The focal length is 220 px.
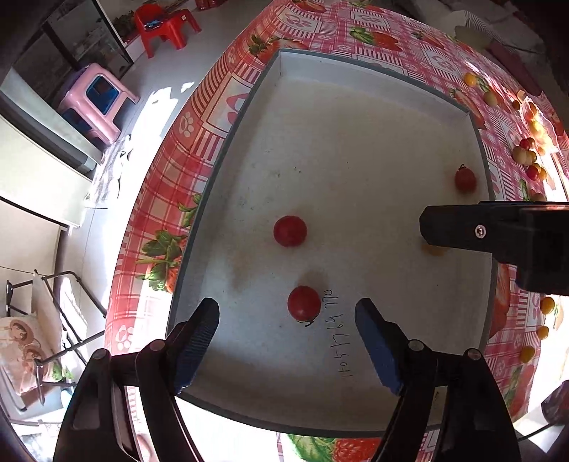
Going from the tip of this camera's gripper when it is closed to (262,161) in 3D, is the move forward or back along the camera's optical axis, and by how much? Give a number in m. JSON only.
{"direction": "forward", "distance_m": 0.025}

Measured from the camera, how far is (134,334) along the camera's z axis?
0.110 metres

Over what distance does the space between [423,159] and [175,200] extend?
0.201 m

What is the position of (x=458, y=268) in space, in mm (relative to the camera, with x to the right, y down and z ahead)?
(136, 21, 135)

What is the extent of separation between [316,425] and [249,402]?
4.4 cm

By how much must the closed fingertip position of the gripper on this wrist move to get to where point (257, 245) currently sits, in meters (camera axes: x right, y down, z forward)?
(-0.019, -0.033, 0.012)

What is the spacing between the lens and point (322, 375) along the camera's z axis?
0.124 m

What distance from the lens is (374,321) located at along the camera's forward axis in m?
0.090

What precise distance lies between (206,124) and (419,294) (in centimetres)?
20.4

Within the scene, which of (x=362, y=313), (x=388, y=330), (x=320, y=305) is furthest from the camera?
(x=320, y=305)

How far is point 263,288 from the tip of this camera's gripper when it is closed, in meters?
0.017

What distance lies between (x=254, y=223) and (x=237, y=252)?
0.023 m

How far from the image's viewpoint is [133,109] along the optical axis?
0.907 meters

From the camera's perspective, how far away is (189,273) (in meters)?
0.116

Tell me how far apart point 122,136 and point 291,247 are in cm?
130.8

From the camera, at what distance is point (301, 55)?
151 millimetres

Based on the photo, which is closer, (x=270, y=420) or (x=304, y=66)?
(x=270, y=420)

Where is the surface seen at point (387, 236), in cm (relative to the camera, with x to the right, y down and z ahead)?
(7.0, -0.4, 14.1)

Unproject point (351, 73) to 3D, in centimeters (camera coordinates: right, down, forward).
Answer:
(6.2, -16.3, 15.8)

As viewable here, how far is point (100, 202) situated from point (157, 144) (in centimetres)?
41.7

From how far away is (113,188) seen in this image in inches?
31.17

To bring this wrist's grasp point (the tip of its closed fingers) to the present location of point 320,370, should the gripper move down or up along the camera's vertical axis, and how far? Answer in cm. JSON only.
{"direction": "down", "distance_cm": 4.8}

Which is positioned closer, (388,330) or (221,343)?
(388,330)

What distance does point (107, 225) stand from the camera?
2.489 ft

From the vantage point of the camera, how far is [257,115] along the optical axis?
15.4 centimetres

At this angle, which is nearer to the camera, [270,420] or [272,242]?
[270,420]

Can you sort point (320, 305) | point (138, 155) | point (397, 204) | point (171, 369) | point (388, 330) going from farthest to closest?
point (138, 155), point (397, 204), point (320, 305), point (388, 330), point (171, 369)
